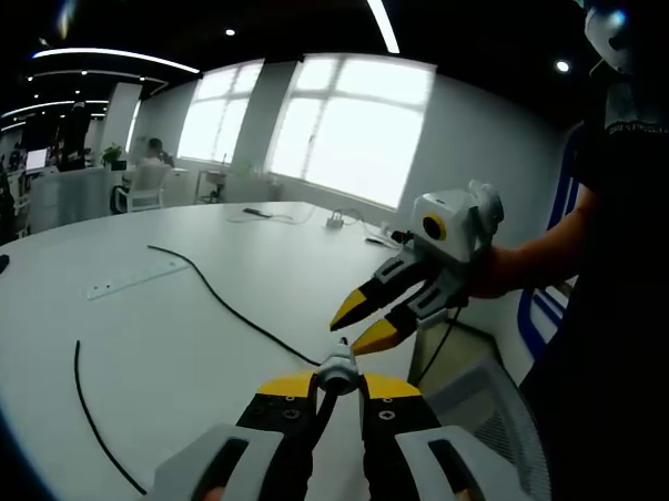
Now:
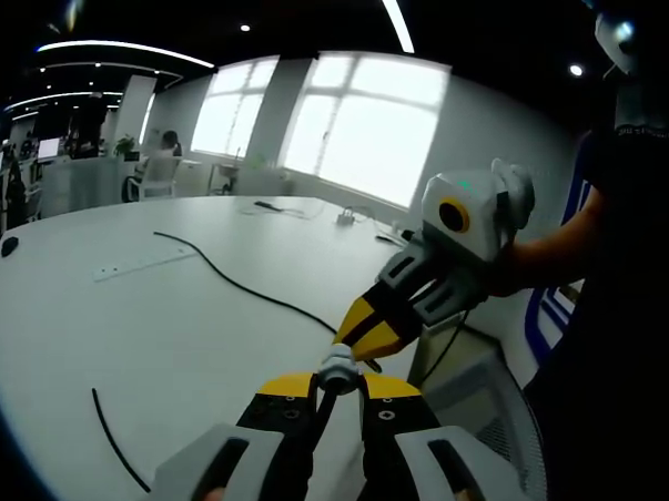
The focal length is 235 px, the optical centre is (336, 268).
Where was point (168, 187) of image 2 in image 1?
[155, 196]
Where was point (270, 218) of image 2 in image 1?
[259, 225]
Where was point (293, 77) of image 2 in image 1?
[278, 80]
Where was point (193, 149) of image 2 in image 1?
[179, 156]
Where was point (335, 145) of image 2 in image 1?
[321, 148]
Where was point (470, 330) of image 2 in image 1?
[463, 327]
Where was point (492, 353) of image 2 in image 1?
[488, 350]
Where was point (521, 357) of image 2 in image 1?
[516, 351]
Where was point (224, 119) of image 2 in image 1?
[210, 125]
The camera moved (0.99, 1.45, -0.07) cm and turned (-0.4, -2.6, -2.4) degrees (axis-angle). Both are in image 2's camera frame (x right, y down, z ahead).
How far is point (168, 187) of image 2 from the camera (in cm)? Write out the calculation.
Same point in image 1: (155, 196)
Lens distortion: too large to triangulate
Depth by eye ≈ 222.9 cm
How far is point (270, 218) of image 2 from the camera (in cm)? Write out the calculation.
Same point in image 1: (259, 225)
Lens distortion: small
Corrected for the turn = (259, 225) rotated by (0.4, 2.6, 2.4) degrees = (272, 221)
Disparity in y = 221 − 218 = 3 px, too small to triangulate
Depth by eye ≈ 105.8 cm
